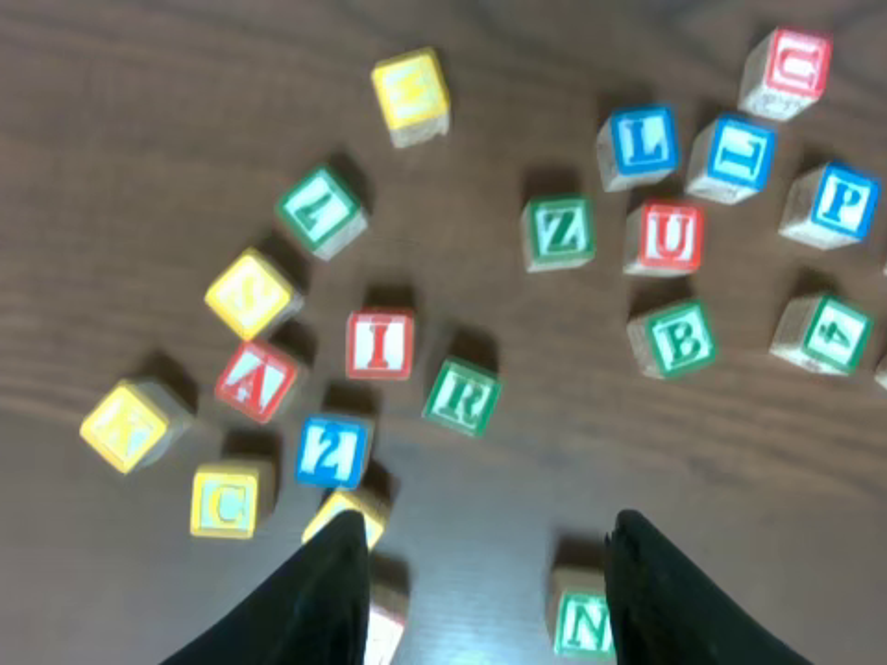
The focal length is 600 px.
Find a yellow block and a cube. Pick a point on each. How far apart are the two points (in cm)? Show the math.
Yellow block: pixel (407, 76), depth: about 28.5 cm
Cube: pixel (784, 76), depth: about 29.4 cm
Gap across the image: about 18.5 cm
Depth gap = 29.4 - 28.5 = 0.9 cm
Total distance = sqrt(gap across the image^2 + depth gap^2) = sqrt(18.5^2 + 0.9^2) = 18.5 cm
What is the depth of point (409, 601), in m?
0.31
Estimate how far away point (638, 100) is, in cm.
32.1
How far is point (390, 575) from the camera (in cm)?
31.1
